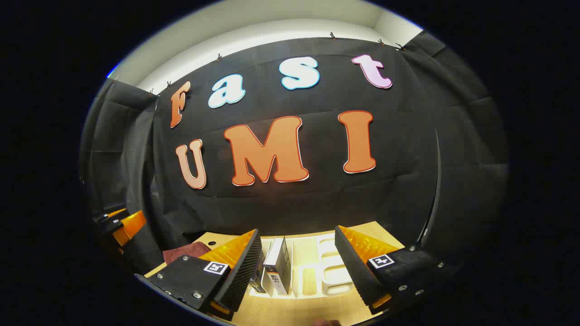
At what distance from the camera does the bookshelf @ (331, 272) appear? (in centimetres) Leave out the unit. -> 28.0
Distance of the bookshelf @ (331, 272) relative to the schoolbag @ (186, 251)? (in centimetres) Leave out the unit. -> 63.1
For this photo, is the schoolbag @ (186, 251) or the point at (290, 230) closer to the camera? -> schoolbag @ (186, 251)
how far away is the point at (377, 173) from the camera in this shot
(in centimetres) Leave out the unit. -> 61.1
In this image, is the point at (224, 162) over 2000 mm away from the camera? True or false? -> false
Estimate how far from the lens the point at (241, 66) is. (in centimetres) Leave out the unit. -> 58.9
